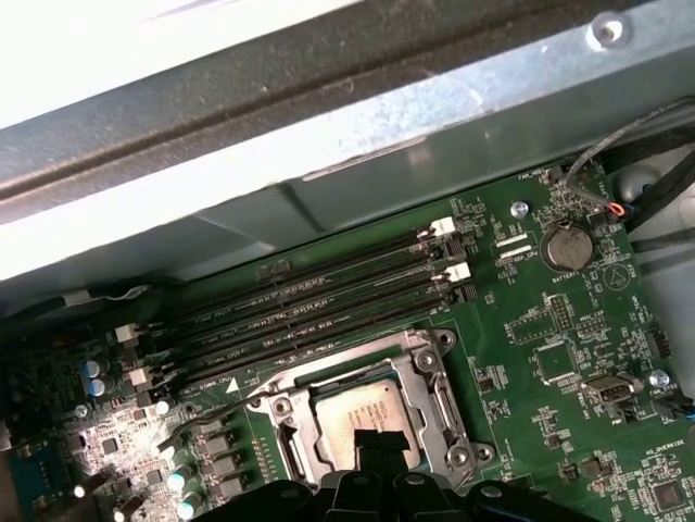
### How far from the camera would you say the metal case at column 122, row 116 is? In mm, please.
53

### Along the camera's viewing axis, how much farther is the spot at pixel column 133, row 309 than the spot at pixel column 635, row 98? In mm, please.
71

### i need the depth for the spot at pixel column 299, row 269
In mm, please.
202

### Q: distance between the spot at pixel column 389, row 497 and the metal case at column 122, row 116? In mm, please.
102

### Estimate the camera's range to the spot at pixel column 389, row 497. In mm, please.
108

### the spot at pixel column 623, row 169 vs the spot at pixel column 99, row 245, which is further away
spot at pixel column 623, row 169

